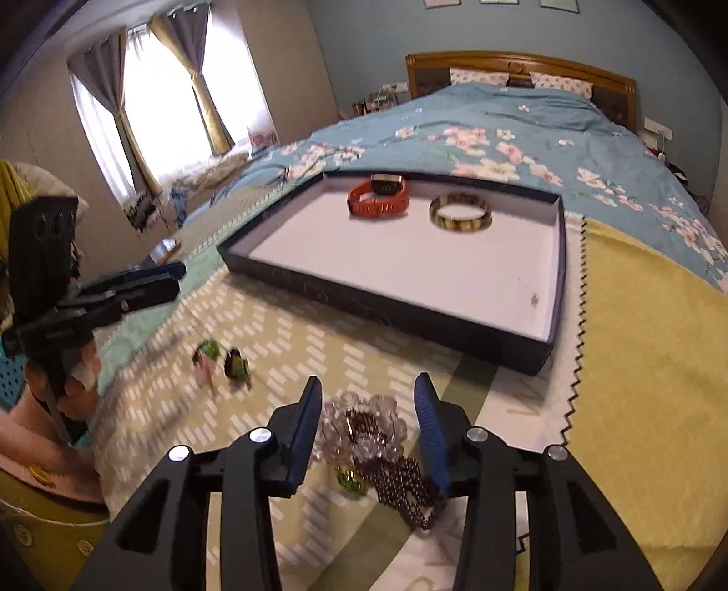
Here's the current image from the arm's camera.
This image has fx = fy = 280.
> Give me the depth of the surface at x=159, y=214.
154.2 cm
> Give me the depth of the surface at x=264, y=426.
15.1 cm
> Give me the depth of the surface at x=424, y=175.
27.6 cm
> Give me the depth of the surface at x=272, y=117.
190.7 cm
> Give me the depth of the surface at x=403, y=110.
119.2 cm
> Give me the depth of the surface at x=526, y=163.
49.4 cm
